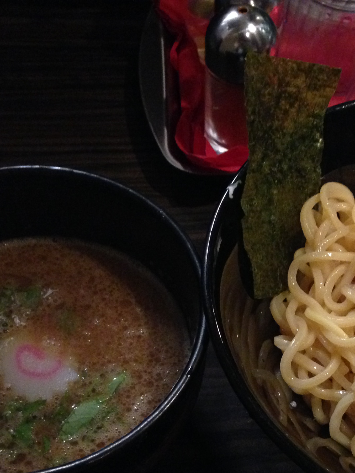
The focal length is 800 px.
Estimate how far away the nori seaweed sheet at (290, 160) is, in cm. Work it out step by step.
Edges: (298, 61), (256, 298)
Real size ≈ 11.2 cm
Apparent size = √((298 − 256)² + (298 − 61)²) = 241 px
Depth = focal length × real size / apparent size = 800 × 11.2 / 241 = 37.2 cm
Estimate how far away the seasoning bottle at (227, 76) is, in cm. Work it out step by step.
Edges: (241, 0), (240, 145)
Real size ≈ 9.2 cm
Apparent size = √((241 − 240)² + (145 − 0)²) = 145 px
Depth = focal length × real size / apparent size = 800 × 9.2 / 145 = 50.8 cm
